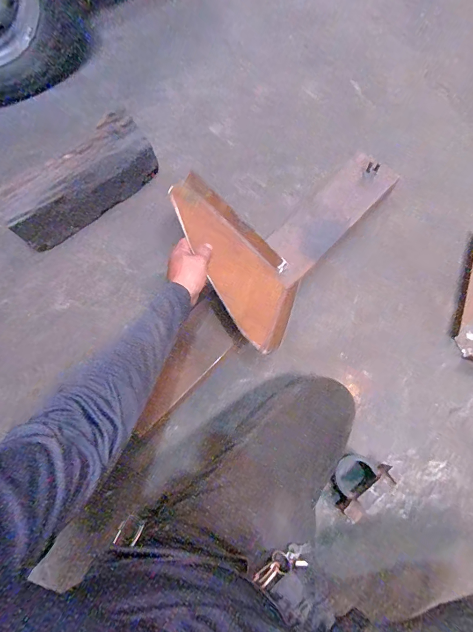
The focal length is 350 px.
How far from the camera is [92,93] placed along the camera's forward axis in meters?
1.09

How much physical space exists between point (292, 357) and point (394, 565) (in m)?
0.44

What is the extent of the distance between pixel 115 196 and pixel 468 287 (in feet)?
2.97

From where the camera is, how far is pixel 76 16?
3.307 feet

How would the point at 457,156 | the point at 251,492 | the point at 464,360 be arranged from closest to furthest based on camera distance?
the point at 251,492 < the point at 464,360 < the point at 457,156

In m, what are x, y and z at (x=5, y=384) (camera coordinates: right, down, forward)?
(-0.536, 0.157, 0.827)

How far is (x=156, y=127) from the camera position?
102.4cm

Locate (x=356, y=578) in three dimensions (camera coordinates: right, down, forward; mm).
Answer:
(226, 492, 666)

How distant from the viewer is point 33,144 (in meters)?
1.14

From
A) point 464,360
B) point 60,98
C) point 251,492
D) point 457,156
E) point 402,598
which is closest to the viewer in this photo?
point 251,492

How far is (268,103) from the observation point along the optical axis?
3.587ft

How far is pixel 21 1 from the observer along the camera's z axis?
907mm

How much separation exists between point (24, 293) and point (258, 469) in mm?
735

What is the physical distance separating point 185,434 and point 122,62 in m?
1.14

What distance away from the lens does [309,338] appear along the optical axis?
0.82 meters

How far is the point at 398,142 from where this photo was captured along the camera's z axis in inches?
40.54

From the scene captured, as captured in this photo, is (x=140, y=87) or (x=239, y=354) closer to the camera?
(x=239, y=354)

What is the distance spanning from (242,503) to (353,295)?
1.781ft

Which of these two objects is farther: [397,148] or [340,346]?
[397,148]

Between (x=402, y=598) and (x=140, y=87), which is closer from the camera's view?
(x=402, y=598)

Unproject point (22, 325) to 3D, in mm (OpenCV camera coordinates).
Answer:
(-529, 21, 876)

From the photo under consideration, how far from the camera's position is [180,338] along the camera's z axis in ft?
2.40

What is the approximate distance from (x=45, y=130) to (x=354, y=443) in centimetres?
130.1
